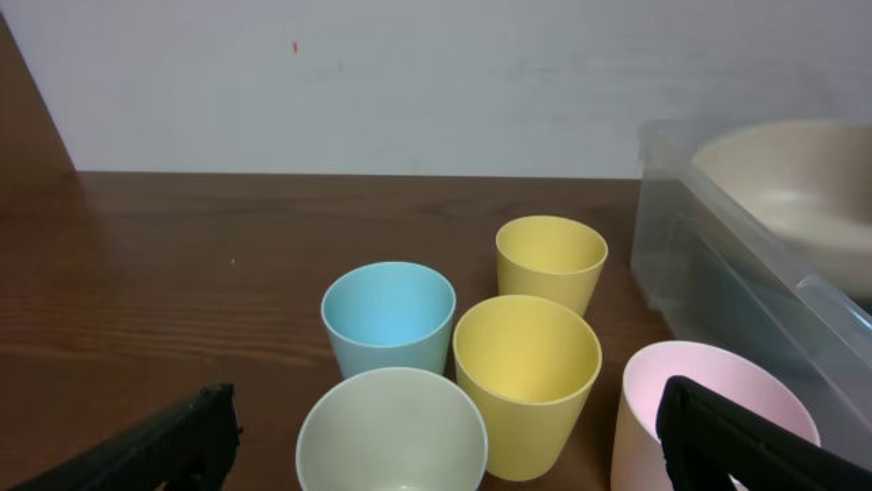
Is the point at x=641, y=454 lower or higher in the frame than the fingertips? lower
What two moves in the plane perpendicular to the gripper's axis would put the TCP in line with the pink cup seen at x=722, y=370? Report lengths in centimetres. 14.3 cm right; 8.1 cm down
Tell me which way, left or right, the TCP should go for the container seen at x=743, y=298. right
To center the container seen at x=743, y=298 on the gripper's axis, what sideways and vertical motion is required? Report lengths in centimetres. 17.0 cm right; 6.1 cm down
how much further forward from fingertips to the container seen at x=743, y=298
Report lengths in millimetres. 137 mm
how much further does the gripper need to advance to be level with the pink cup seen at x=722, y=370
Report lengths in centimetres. 10.0 cm
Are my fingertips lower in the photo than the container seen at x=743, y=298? yes
